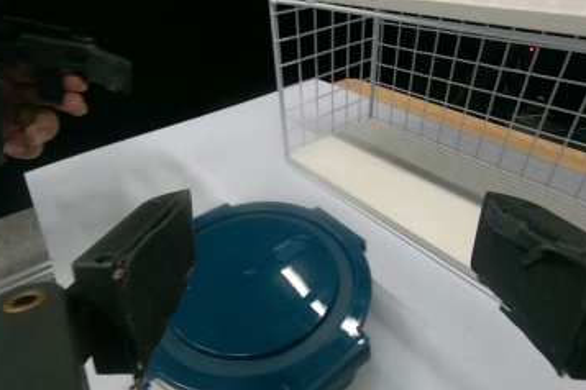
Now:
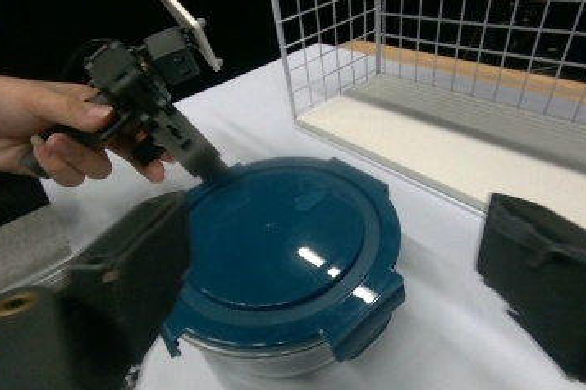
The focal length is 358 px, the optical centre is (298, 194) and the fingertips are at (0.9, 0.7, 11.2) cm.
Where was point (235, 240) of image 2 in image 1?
[214, 283]
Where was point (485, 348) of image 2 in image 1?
out of view
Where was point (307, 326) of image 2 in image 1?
[274, 380]
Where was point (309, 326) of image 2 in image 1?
[276, 381]
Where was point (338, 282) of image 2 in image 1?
[308, 337]
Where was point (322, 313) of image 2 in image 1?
[289, 368]
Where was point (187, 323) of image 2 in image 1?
[161, 367]
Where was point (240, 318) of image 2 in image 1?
[211, 366]
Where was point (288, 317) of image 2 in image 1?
[257, 369]
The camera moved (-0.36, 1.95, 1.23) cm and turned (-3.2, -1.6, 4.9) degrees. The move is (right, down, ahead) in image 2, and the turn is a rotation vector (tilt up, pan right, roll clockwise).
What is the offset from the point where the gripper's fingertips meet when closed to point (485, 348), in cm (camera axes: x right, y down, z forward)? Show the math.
In image 1: out of view, so can't triangulate
Depth by eye: about 20.6 cm
Right of the camera: about 10.9 cm
Down from the camera: about 9.0 cm
From the fingertips = (right, down, depth) - fingertips = (10.9, 9.0, 20.6) - (0.9, 0.7, 11.2) = (10.0, 8.3, 9.4) cm
Between the fingers? no
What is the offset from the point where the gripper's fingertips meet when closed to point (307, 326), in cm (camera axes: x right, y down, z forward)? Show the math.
In image 1: (274, 380)
Lens distortion: small
Without the rotation = (274, 380) rotated by (3.2, 1.6, -4.9) degrees = (299, 356)
Parallax in y = 356 - 326 = 30 px
Pixels from centre = 356 - 194 = 162 px
Depth = (focal length * move down - pixels from centre * move ahead) / parallax = (358 * 1.95 - 162 * 1.23) / 30 = (698.1 - 199.26) / 30 = 498.84 / 30 = 16.6 cm
Right of the camera = (x - centre x) * depth / focal length = (307 - 298) * 16.6 / 358 = 0.4 cm
Down from the camera = (y - centre y) * depth / focal length = (326 - 194) * 16.6 / 358 = 6.1 cm
From the fingertips = (right, down, depth) - fingertips = (0.4, 6.1, 16.6) - (0.9, 0.7, 11.2) = (-0.5, 5.4, 5.4) cm
Between the fingers? no
